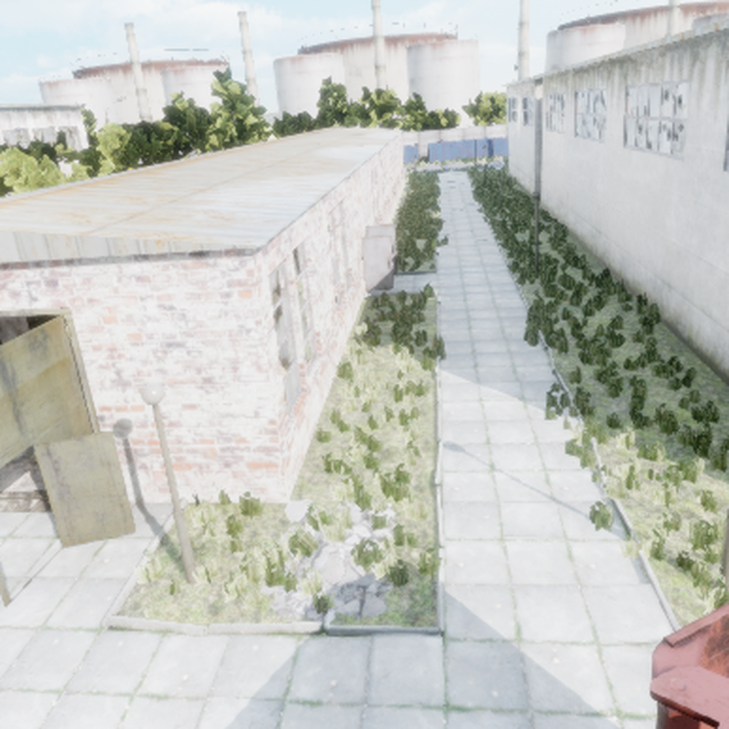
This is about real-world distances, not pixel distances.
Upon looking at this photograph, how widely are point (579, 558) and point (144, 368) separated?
315 inches

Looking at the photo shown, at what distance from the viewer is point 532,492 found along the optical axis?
11403mm

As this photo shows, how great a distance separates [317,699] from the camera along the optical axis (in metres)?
7.98

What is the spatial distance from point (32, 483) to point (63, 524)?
9.48 ft

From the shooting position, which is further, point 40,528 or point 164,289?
point 40,528

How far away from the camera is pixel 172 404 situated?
36.6 feet

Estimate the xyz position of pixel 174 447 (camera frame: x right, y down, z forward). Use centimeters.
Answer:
(-357, 150, 1152)

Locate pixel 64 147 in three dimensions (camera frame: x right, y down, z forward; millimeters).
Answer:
(-15405, -11220, 30057)

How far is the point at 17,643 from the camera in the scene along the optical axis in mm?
9217

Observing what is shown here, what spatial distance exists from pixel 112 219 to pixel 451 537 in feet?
27.4

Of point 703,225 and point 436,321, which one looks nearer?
point 703,225

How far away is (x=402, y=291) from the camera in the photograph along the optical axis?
74.1ft

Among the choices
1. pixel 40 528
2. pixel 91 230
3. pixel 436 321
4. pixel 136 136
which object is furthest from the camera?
pixel 136 136

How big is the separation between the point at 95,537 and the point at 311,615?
4387 mm

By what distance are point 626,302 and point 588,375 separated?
20.6 feet

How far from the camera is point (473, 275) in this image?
82.1ft

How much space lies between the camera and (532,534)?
10324 mm

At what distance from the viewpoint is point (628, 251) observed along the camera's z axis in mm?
21280

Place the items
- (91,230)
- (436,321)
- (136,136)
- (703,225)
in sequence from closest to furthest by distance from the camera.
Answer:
(91,230) → (703,225) → (436,321) → (136,136)

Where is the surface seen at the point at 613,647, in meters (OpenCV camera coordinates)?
(3.26, 3.66, 8.30)

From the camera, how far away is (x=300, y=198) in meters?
14.1

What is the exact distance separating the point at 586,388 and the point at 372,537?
7269 millimetres
